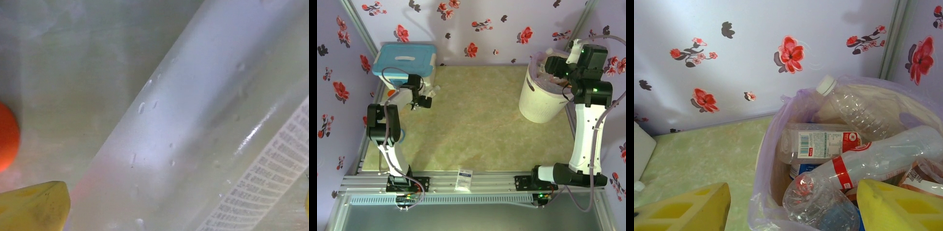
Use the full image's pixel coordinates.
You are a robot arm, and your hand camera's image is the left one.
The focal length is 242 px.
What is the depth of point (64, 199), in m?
0.088
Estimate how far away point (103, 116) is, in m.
0.141
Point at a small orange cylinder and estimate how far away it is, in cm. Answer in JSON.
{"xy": [0, 135], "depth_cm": 13.6}
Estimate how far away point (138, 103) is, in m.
0.135
